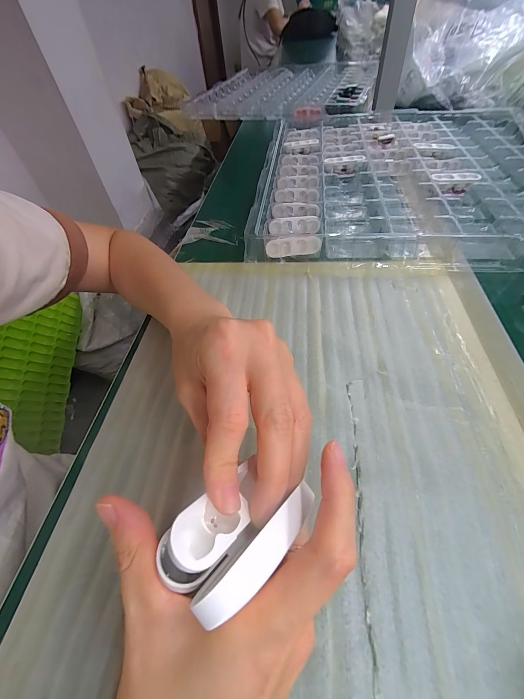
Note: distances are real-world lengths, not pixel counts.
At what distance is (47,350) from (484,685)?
1224 mm

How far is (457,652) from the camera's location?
139mm

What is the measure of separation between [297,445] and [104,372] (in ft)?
3.866

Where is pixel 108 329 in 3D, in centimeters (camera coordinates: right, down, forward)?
(-54.6, -7.1, 103.8)

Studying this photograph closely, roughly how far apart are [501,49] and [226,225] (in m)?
0.703

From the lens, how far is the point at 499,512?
16.9 centimetres

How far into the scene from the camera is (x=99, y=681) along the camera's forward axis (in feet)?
0.461

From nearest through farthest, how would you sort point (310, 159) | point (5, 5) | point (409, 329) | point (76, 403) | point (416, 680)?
point (416, 680) < point (409, 329) < point (310, 159) < point (5, 5) < point (76, 403)

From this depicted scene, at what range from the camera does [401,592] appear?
153 mm

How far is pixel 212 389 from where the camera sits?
0.125 m

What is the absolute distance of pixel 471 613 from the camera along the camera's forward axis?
0.147m

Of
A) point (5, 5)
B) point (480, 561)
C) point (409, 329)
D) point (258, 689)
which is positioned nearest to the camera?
point (258, 689)

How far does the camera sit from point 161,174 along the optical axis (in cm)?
132.9

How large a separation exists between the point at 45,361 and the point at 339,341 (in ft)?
3.629

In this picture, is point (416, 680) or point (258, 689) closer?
point (258, 689)

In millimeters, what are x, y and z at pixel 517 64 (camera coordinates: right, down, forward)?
(501, -560, 575)

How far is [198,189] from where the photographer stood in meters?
1.437

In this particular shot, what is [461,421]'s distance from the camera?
20.7 centimetres

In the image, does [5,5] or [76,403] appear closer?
[5,5]

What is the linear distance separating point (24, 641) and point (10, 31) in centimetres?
117.1

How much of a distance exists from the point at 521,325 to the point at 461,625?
0.285 metres

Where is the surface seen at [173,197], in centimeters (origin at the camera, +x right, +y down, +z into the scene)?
(-41.8, -72.0, 138.3)

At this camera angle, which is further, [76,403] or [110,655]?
[76,403]
